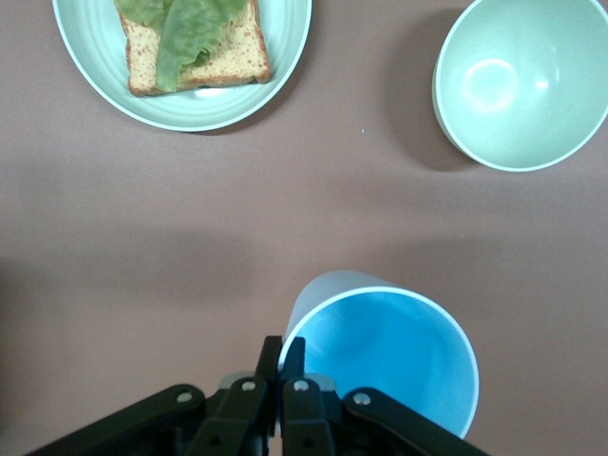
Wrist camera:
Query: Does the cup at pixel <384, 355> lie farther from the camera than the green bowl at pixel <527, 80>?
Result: No.
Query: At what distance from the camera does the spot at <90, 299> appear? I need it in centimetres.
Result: 35.3 cm.
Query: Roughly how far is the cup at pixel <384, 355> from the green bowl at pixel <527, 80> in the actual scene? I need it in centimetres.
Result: 26.6 cm.
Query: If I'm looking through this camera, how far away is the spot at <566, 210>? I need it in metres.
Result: 0.343 m.
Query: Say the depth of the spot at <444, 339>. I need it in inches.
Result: 6.3 in.
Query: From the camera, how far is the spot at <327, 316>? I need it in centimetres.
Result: 22.6 cm.
